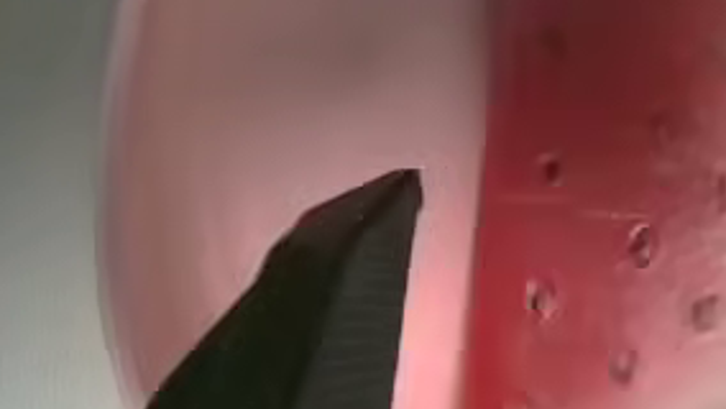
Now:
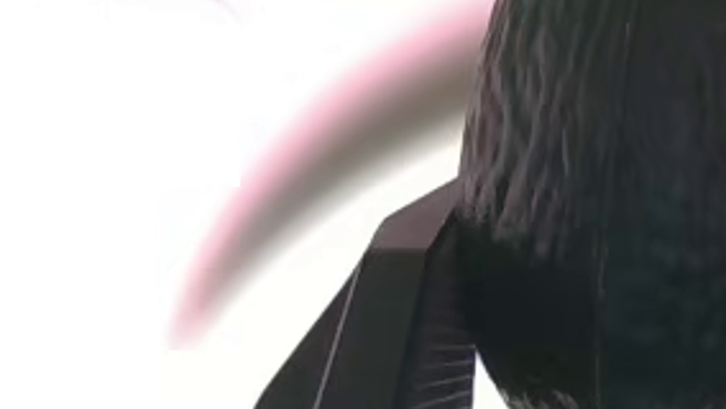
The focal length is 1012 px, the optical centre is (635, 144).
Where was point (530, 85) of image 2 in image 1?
moved
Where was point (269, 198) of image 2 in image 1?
out of view
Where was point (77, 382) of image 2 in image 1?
out of view
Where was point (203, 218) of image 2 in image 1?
out of view
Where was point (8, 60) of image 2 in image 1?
out of view
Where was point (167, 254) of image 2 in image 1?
out of view
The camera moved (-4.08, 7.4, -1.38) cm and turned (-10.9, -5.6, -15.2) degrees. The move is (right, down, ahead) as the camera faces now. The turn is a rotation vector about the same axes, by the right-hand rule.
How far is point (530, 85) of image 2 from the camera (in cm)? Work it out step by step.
In image 1: it moved, so can't triangulate
Depth by eye ≈ 10.8 cm
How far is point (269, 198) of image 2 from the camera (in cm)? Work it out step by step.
In image 1: out of view, so can't triangulate
Depth by eye ≈ 20.7 cm
